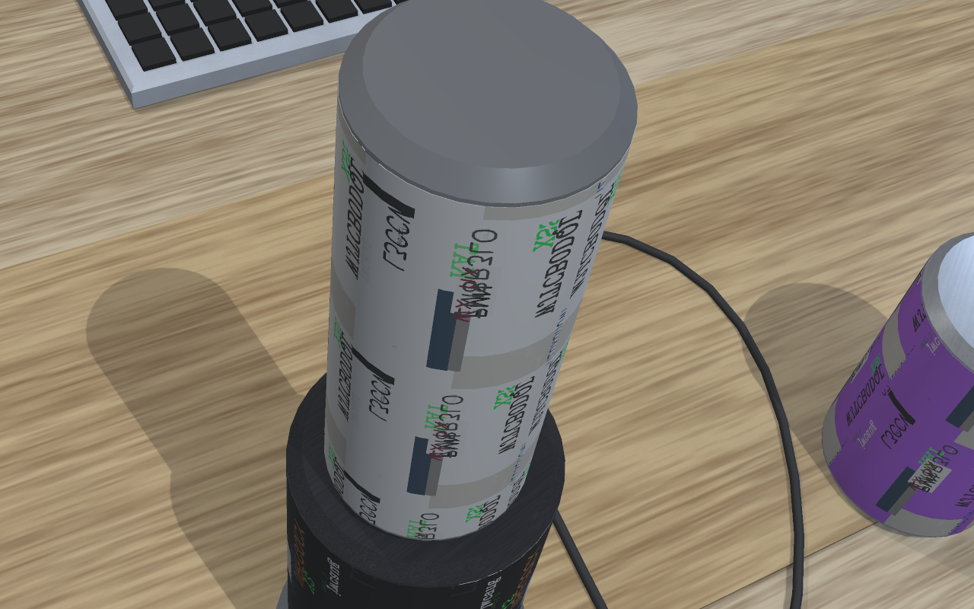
Where along the depth axis is the can near <461, 249>, counting from the camera?
(a) 442 mm
(b) 208 mm
(b)

Find the distance between the spot at pixel <928, 337> and the can near <461, 249>.
(a) 472 mm
(b) 148 mm
(c) 264 mm
(d) 844 mm
(c)

Find the distance between the spot at pixel <488, 17> and the camera.
(a) 447 mm
(b) 108 mm
(c) 220 mm
(d) 53 mm
(c)

Say whether the spot at pixel <432, 233> is located less than 400 mm from the camera that shot this.
(a) Yes
(b) No
(a)

Find the distance between the spot at pixel <292, 565> and the camera.
(a) 642 mm
(b) 345 mm
(c) 99 mm
(d) 185 mm
(b)

Do you think the spot at pixel <554, 1> or the spot at pixel <377, 129> is closer to the camera?
(a) the spot at pixel <377, 129>
(b) the spot at pixel <554, 1>
(a)

